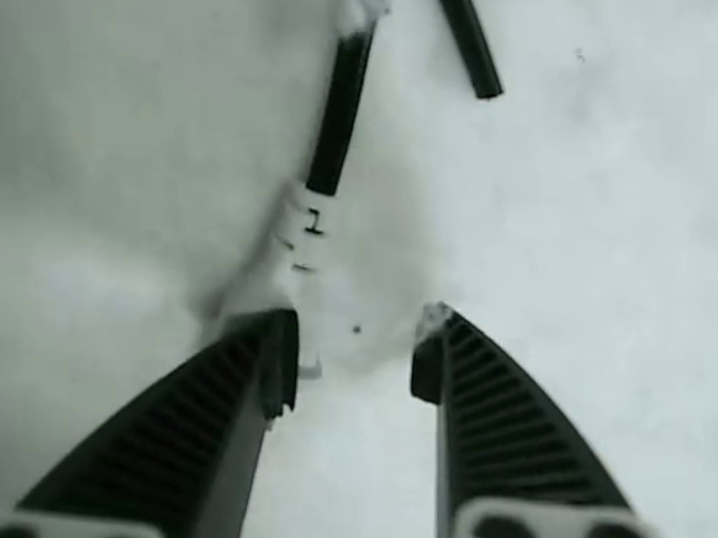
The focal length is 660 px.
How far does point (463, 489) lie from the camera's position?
8.8 centimetres

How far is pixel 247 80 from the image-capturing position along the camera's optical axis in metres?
0.103

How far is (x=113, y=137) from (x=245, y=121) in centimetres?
2.3

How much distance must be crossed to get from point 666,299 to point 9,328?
0.128 meters

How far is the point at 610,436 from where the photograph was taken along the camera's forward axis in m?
0.149

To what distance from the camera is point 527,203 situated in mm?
117

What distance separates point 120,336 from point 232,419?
4.5 centimetres

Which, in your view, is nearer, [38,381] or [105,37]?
[105,37]

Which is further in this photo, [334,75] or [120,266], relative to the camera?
[120,266]

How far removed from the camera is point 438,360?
0.388 feet

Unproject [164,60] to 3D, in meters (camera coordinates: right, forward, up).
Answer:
(-0.031, 0.101, 0.033)

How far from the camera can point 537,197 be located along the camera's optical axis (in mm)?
116

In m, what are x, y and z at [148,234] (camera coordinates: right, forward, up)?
(-0.039, 0.119, 0.006)

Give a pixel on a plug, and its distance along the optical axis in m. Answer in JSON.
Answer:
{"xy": [298, 250], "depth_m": 0.122}

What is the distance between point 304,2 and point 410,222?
4.2 cm

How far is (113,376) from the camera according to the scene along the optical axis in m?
0.139

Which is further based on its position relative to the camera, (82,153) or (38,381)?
(38,381)

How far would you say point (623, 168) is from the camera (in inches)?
4.46
